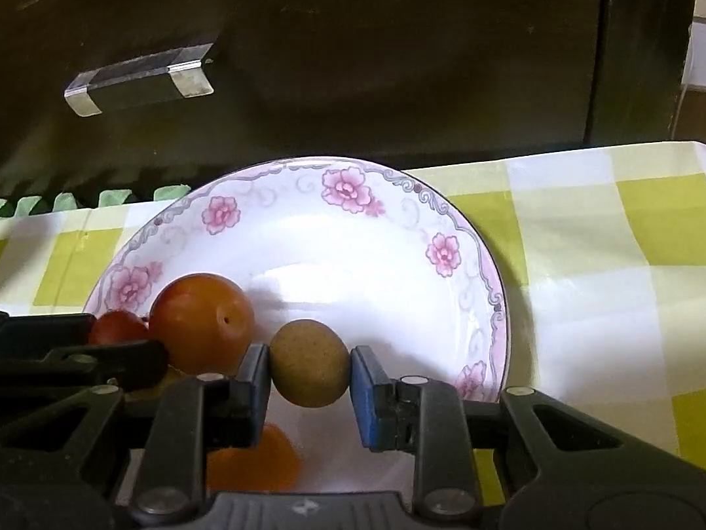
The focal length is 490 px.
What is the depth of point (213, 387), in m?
0.100
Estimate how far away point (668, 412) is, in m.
0.142
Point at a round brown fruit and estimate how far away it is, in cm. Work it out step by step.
Pixel: (307, 360)
Edge pixels: (309, 320), (309, 408)
Size in pixels = 408 - 320 = 88 px
True size ~ 2.6 cm
Depth = focal length * true size / size in pixels = 490 * 2.6 / 88 = 14.5 cm
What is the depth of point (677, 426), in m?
0.137
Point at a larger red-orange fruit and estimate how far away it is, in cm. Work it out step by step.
Pixel: (202, 321)
Edge pixels: (177, 368), (227, 278)
Size in pixels = sqrt((227 - 177)**2 + (368 - 278)**2) = 103 px
True size ~ 4.2 cm
Depth = focal length * true size / size in pixels = 490 * 4.2 / 103 = 20.0 cm
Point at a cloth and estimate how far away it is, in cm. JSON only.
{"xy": [661, 286], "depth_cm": 16.9}
